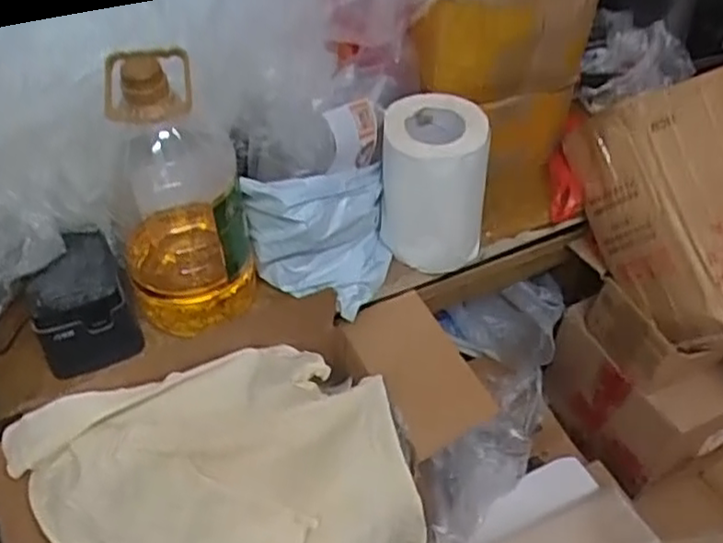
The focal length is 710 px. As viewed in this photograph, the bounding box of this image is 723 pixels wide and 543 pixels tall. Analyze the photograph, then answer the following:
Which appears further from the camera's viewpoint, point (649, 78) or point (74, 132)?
point (649, 78)

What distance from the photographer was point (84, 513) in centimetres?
74.7

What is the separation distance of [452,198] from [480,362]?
1.506 feet

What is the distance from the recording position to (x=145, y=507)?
2.540 ft

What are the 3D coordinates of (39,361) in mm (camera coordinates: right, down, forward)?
(-394, 110, 861)

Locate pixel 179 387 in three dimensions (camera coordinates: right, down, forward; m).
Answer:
(-0.227, 0.145, 0.882)

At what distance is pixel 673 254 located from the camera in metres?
0.941

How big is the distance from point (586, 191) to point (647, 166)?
0.352 ft

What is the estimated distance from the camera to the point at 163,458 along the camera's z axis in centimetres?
79.5

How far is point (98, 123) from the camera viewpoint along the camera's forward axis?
78.6cm

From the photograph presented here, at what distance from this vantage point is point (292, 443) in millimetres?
835

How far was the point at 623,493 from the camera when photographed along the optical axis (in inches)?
46.44

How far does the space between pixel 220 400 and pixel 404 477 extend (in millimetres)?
253

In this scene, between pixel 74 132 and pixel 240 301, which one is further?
pixel 240 301

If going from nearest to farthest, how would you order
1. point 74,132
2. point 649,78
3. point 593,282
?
point 74,132 → point 649,78 → point 593,282

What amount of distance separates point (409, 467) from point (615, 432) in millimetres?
408

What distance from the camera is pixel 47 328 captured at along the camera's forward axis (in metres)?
0.788

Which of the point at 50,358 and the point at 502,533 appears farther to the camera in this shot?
the point at 502,533

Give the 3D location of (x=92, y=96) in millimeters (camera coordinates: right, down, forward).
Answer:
(-297, -194, 779)

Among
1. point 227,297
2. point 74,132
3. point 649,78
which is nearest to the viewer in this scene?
point 74,132

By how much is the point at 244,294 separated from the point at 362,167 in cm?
22.4

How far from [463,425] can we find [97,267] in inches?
27.19

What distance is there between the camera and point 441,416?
122.5 cm
